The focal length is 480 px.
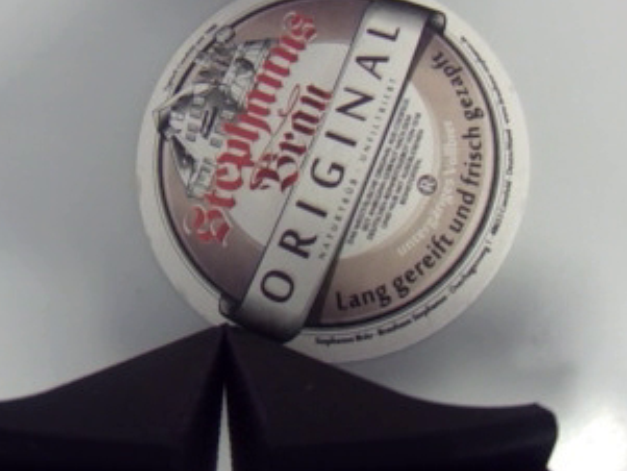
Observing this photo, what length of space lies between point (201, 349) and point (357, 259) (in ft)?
0.14

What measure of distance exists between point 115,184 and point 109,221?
1.1cm

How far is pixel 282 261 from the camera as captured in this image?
0.12 meters

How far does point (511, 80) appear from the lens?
0.11 meters

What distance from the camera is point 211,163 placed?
12.6 cm

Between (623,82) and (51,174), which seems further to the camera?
(51,174)

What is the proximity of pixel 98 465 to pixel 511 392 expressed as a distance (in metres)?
0.10

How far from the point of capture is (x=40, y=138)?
13.9 cm

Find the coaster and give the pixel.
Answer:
[334, 163]

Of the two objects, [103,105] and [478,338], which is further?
[103,105]

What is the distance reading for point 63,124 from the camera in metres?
0.14

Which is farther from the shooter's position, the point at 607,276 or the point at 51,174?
the point at 51,174

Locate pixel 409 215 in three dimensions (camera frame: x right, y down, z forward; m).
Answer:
(0.024, -0.005, 0.116)

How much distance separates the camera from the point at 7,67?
0.15 meters

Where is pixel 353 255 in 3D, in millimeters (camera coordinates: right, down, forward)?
(10, 5, 118)

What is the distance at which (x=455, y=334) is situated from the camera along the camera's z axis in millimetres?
112

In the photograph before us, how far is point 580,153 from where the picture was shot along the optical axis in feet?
0.36

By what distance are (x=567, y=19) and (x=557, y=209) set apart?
2.14 inches
